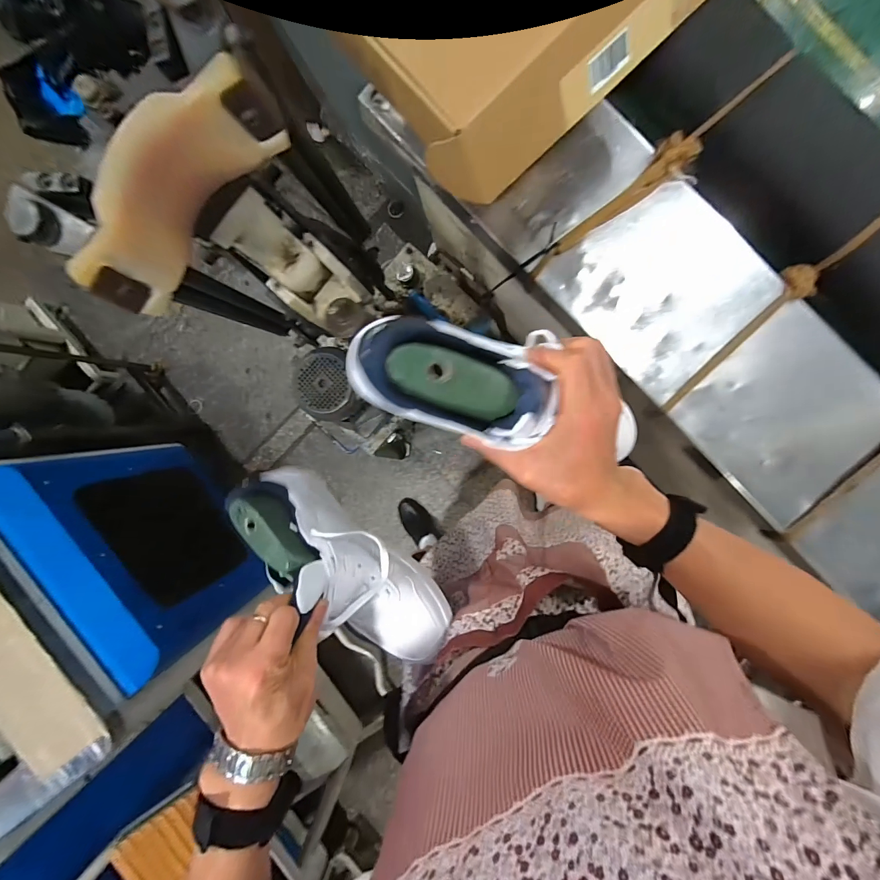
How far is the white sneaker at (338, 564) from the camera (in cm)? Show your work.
Edge pixels: (236, 489), (433, 659)
Real size across the line of sight ≈ 27.5 cm
Size in the image = √((433 - 236)² + (659 - 489)²) = 260 px
Focal length ≈ 380 px
Distance from the camera = focal length · real size / size in the image = 380 · 27.5 / 260 = 40.2 cm
